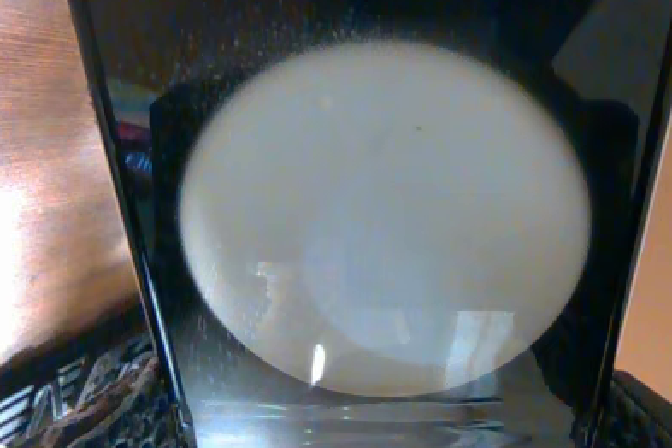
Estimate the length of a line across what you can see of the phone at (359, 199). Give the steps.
True size ~ 7.4 cm
Edge pixels: (118, 199), (650, 199)
Size in pixels = 650 - 118 = 532 px
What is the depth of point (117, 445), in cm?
7.3
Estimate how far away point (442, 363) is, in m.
0.089
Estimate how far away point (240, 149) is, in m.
0.074
